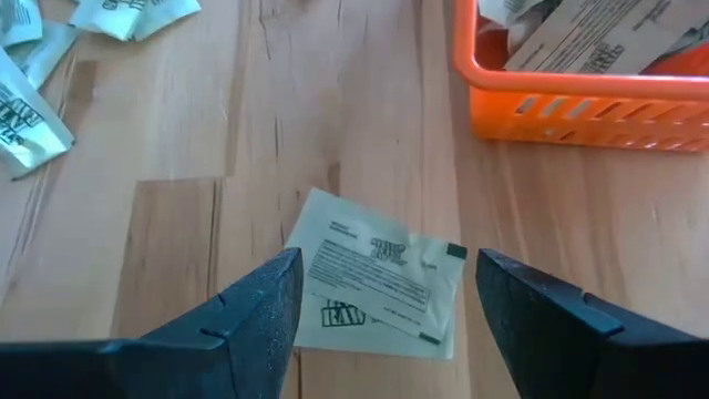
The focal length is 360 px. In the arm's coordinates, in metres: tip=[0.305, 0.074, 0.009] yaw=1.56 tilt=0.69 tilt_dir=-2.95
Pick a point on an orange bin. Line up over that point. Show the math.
Orange bin: at (644, 112)
Where the gripper would land: (398, 270)
Offset right in the image ≈ 0.068 m
Offset up in the image ≈ 0.035 m
Image right, in the arm's axes = (cos(yaw), sin(yaw)) = (cos(1.56), sin(1.56)) = (0.011, 1.000)
Image up, in the arm's axes = (-sin(yaw), cos(yaw)) = (-1.000, 0.011)
Move = offset right · image right + offset up · image up = 0.068 · (0.011, 1.000) + 0.035 · (-1.000, 0.011) = (-0.034, 0.068) m
Target = tip + move = (0.305, 0.074) + (-0.034, 0.068) = (0.271, 0.142) m
Distance to move = √((-0.034)² + 0.068²) = 0.076 m
Lined up before moving (within 0.02 m)? 0.076 ≥ 0.02, so no
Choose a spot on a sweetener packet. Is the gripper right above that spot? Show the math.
Sweetener packet: at (38, 54)
Where the gripper would land: (398, 270)
Offset right in the image ≈ -0.171 m
Offset up in the image ≈ 0.106 m
Image right, in the arm's axes = (cos(yaw), sin(yaw)) = (cos(1.56), sin(1.56)) = (0.011, 1.000)
Image up, in the arm's axes = (-sin(yaw), cos(yaw)) = (-1.000, 0.011)
Move = offset right · image right + offset up · image up = -0.171 · (0.011, 1.000) + 0.106 · (-1.000, 0.011) = (-0.108, -0.170) m
Target = tip + move = (0.305, 0.074) + (-0.108, -0.170) = (0.197, -0.096) m
Distance to move = √((-0.108)² + (-0.170)²) = 0.201 m
Lined up (within 0.02 m)? 0.201 ≥ 0.02, so no
